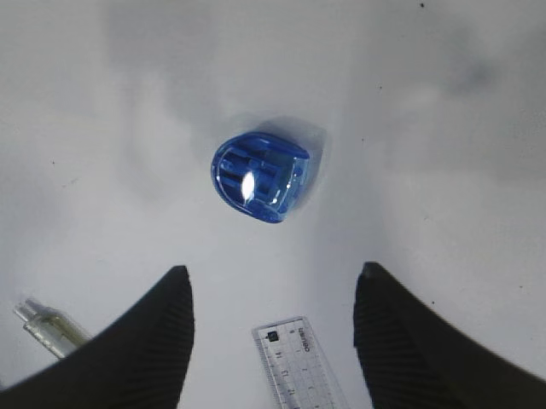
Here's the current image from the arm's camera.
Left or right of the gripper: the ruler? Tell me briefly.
Going by the photo, right.
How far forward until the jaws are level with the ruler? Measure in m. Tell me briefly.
Close to 0.057 m.
